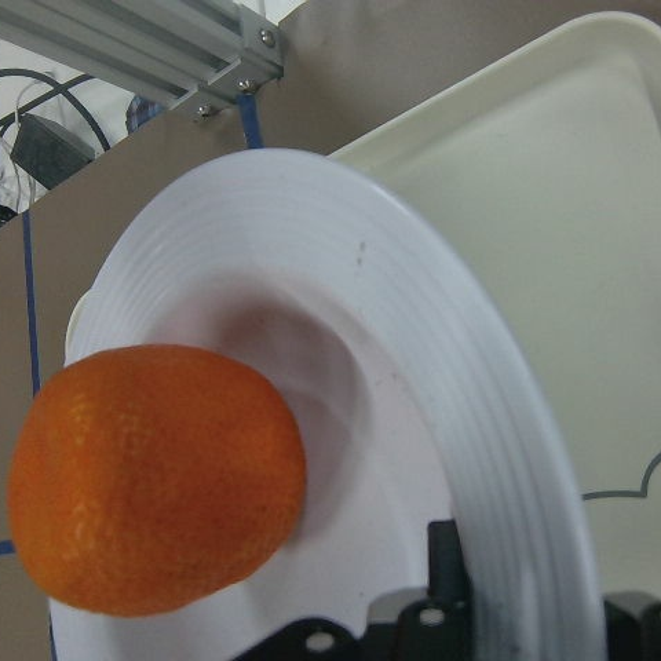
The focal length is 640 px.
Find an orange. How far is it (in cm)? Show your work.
Pixel: (154, 488)
Edge pixels: (139, 346), (172, 609)
Apparent span = √((172 - 139)² + (609 - 346)²) = 265 px
Physical span ≈ 7.8 cm
Distance = focal length · physical span / apparent span = 640 · 7.8 / 265 = 18.8 cm
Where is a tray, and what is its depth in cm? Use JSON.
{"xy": [562, 165], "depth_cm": 24.2}
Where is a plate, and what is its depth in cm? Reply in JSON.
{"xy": [274, 260], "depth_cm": 17.2}
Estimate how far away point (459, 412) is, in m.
0.137
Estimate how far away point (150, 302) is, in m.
0.205
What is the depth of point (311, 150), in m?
0.313
